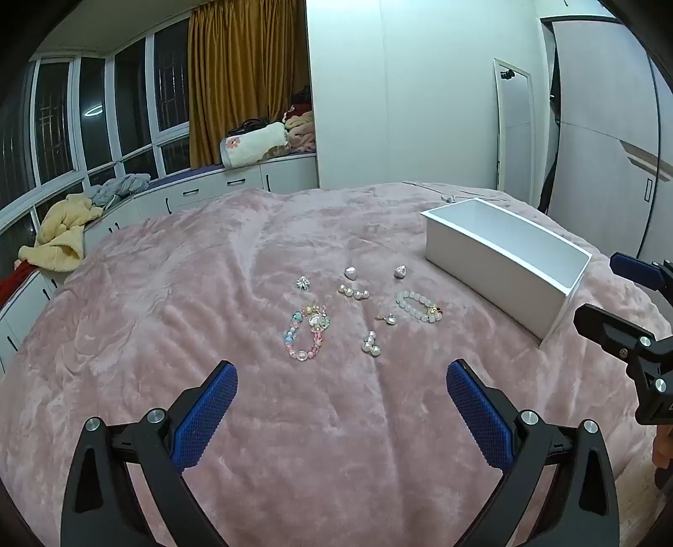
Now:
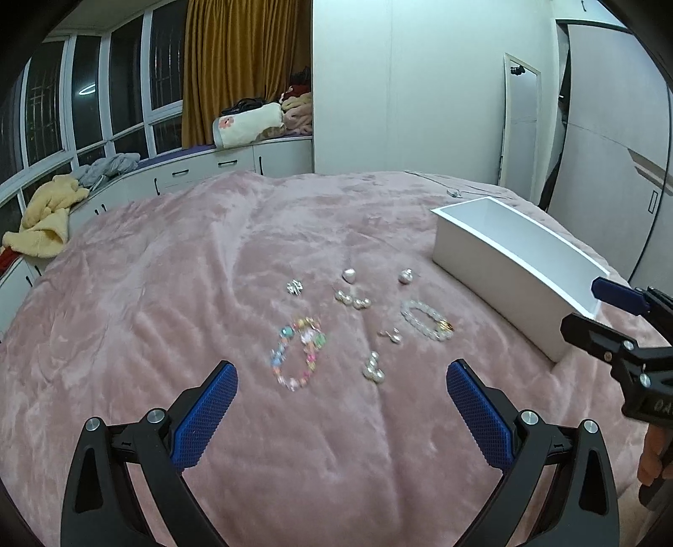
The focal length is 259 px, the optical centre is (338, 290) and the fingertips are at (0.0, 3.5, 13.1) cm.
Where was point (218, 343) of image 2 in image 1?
[239, 328]
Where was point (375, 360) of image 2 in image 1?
[372, 338]
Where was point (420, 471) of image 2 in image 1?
[413, 430]
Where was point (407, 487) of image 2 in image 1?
[401, 443]
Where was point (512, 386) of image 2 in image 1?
[499, 360]
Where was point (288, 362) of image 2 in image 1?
[298, 339]
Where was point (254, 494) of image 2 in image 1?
[267, 448]
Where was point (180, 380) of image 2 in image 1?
[205, 359]
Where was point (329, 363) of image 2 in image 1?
[333, 341]
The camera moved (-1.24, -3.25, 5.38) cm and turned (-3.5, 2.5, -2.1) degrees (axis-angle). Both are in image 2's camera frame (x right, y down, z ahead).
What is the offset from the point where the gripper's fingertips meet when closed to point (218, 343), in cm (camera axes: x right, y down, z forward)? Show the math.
Match in image 1: (239, 328)
Lens distortion: too large to triangulate
Depth ≈ 25.6 cm
Right of the camera ≈ -13.0 cm
Down from the camera ≈ 5.8 cm
Offset = (right, down, depth) − fingertips = (-13.0, 5.8, 25.6) − (0.0, 3.5, 13.1) = (-13.0, 2.3, 12.5) cm
Would closing now pinch that exact spot? no
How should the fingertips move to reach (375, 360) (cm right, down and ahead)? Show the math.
Match in image 1: (372, 338)
Lens distortion: small
Without the rotation = (372, 338) rotated by (3.5, -2.5, 2.1) degrees = (359, 323)
Shift in y = 323 − 360 = -37 px
Pixels from centre = 323 − 290 = 33 px
Depth = (focal length × move down − pixels from centre × move ahead) ÷ shift = (259 × (-3.25) − 33 × 5.38) ÷ (-37) = (-841.75 − 177.54) ÷ (-37) = -1019.29 ÷ (-37) = 27.5 cm
Right of the camera ≈ 4.0 cm
Down from the camera ≈ 7.7 cm
Offset = (right, down, depth) − fingertips = (4.0, 7.7, 27.5) − (0.0, 3.5, 13.1) = (4.0, 4.2, 14.4) cm
Would closing now pinch that exact spot? no
